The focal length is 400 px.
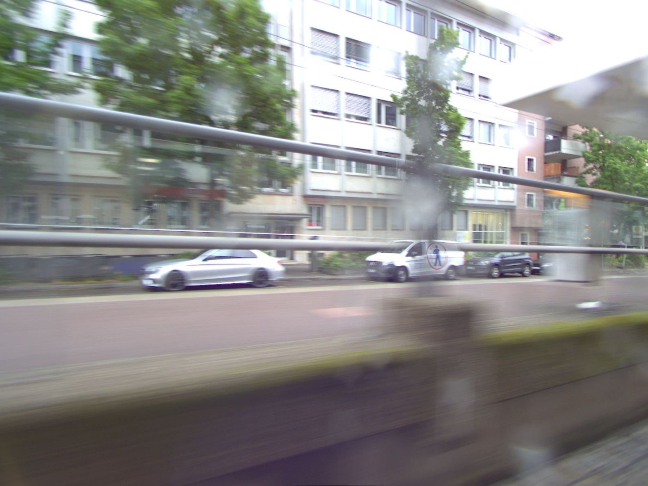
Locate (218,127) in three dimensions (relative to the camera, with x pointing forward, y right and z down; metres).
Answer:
(1.55, -0.40, -0.42)

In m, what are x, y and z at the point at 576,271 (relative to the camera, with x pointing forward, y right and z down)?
(3.01, 1.96, 0.22)

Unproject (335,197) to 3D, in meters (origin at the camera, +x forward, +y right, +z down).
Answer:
(23.80, 0.68, -2.63)

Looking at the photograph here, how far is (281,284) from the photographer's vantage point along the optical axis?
4013 millimetres

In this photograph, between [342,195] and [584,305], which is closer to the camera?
[584,305]

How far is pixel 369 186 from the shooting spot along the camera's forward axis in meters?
24.4

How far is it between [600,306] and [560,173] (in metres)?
33.2

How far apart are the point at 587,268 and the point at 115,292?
3.79m

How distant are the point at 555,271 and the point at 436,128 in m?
1.90

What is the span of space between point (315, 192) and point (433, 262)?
20.7 m

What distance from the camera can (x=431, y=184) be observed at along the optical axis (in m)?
2.11

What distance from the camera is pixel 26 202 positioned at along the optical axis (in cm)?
132

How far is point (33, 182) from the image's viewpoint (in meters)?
1.36

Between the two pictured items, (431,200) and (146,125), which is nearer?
(146,125)

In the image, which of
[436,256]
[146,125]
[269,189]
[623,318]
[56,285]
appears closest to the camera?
[146,125]

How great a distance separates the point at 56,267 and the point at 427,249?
1465 centimetres

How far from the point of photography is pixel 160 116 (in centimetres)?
149

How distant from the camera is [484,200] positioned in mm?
29188

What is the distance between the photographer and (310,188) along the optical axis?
2239 cm

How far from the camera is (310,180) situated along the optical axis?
883 inches

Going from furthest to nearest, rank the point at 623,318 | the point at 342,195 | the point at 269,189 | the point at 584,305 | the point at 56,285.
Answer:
1. the point at 342,195
2. the point at 269,189
3. the point at 56,285
4. the point at 584,305
5. the point at 623,318

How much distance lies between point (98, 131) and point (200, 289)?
2513 mm
